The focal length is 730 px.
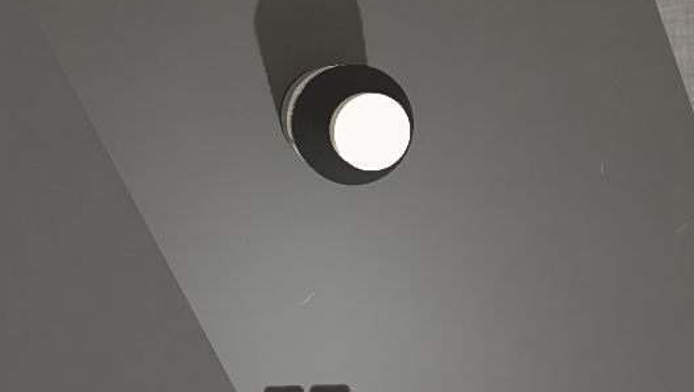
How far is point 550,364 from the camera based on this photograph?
0.458m

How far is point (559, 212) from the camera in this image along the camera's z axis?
44.2cm

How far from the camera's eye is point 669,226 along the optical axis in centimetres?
45.6

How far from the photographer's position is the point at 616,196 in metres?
0.447

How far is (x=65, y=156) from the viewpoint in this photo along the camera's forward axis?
391 millimetres

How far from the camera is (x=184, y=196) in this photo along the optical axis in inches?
15.89

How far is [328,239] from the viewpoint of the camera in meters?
0.421

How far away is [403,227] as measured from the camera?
0.427m

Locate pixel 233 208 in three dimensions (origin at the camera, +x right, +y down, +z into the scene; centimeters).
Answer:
(-6.3, 0.7, 40.9)

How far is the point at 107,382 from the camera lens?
1.359 ft
